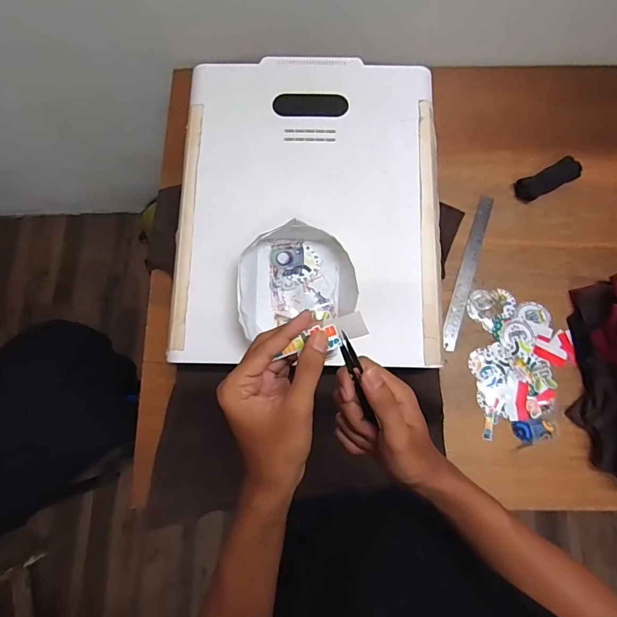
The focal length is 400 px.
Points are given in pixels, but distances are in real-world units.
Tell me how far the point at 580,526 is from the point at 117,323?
1856mm

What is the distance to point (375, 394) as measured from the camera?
327 millimetres

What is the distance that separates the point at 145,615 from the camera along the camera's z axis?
134.3cm

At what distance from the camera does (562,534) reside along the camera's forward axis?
4.458 feet

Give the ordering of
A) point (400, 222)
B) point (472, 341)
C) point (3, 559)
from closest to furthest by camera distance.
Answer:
point (400, 222) < point (472, 341) < point (3, 559)

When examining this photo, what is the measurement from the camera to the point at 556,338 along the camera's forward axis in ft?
2.401

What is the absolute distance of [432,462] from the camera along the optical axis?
34.9 cm

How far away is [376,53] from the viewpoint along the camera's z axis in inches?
40.56

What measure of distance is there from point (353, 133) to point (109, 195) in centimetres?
135.8

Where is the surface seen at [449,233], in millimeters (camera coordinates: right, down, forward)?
(280, -149, 786)

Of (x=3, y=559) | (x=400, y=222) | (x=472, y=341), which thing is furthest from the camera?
(x=3, y=559)

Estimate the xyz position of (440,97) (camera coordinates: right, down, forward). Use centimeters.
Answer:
(28.2, -45.1, 84.6)

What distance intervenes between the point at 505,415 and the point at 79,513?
1.446 metres

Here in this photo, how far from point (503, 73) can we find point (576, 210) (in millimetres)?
373

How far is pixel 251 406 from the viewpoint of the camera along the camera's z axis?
0.315m

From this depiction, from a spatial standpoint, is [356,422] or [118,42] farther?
[118,42]

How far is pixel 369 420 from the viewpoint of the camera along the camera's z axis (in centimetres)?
35.4

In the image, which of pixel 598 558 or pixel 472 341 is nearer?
pixel 472 341

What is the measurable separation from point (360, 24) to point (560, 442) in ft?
3.419

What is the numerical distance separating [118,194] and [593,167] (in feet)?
5.277

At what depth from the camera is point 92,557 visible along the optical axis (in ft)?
4.459

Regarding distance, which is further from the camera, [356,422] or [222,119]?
[222,119]

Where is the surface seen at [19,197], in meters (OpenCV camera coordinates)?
(-1.231, -0.472, 1.687)
